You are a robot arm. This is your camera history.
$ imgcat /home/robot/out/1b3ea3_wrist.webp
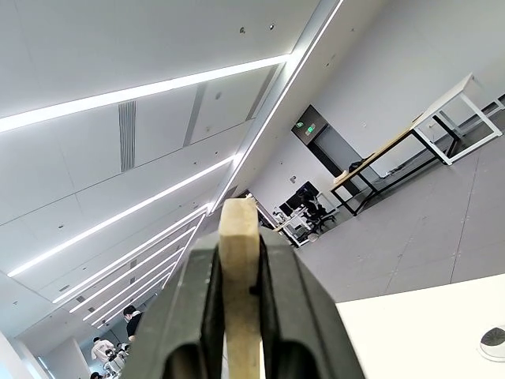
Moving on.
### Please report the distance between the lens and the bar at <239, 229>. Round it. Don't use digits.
eight centimetres

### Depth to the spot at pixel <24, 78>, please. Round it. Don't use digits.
one hundred forty-five centimetres

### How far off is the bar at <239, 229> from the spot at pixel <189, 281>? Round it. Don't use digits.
two centimetres

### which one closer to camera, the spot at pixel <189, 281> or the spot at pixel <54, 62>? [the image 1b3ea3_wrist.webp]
the spot at pixel <189, 281>

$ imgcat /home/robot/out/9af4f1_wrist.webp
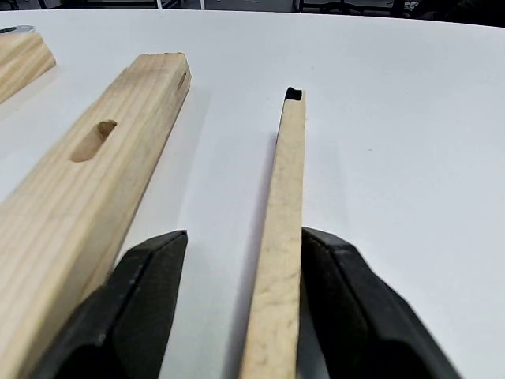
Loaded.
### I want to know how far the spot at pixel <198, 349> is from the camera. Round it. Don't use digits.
eight centimetres

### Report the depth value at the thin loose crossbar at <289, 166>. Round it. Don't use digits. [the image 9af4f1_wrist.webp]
ten centimetres

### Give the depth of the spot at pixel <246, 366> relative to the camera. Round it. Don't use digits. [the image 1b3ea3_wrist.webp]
nine centimetres

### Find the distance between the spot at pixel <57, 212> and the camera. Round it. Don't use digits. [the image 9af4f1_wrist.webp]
nine centimetres

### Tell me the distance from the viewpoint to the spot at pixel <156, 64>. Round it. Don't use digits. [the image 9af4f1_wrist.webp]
sixteen centimetres

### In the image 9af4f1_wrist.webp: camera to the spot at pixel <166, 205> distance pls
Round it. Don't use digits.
twelve centimetres

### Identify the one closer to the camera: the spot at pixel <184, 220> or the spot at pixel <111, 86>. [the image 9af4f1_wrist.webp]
the spot at pixel <184, 220>

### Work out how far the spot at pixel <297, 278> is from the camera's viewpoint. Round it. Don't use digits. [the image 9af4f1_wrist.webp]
seven centimetres

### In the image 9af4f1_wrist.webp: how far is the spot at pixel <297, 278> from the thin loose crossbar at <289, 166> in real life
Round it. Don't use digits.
five centimetres

